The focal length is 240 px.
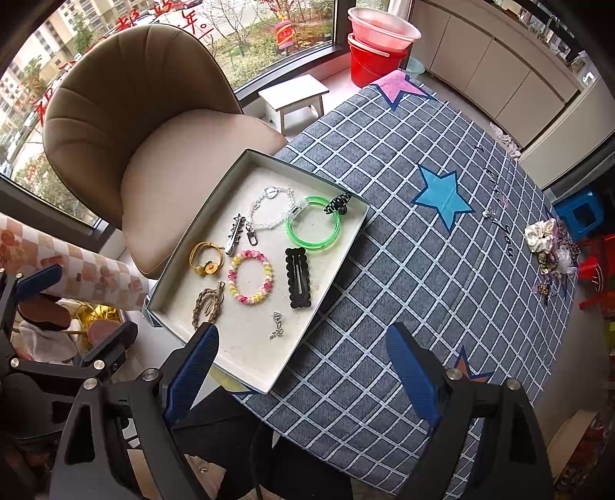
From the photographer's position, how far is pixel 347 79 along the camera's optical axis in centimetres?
115.1

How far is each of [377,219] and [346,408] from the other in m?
0.284

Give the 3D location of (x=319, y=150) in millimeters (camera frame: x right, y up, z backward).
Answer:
(30, 190, -370)

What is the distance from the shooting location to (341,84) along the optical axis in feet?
3.738

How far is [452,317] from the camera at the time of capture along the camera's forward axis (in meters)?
0.307

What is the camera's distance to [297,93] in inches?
34.15

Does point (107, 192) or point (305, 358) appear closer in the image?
point (305, 358)

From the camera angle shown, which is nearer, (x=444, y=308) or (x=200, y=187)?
(x=444, y=308)

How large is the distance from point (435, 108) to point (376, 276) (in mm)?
438

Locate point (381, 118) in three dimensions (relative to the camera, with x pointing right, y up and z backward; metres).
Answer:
(0.159, 0.286, -0.388)

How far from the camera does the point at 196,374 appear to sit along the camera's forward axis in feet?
0.281

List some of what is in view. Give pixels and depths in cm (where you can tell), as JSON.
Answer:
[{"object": "white stool", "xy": [294, 96], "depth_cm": 86.3}, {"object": "green bangle", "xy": [313, 227]}, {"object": "pink-yellow bead bracelet", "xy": [250, 277]}, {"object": "black hair clip", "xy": [298, 277], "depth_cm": 32.0}, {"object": "shallow grey tray", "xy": [218, 191], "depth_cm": 33.2}, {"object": "white scrunchie", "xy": [540, 237]}]

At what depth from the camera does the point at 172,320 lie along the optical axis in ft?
1.036

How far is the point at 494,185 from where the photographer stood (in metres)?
0.352

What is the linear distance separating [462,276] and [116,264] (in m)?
1.069

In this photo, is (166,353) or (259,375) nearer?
(259,375)

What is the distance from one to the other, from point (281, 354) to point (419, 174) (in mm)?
369

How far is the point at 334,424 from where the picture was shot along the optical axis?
11.11 inches
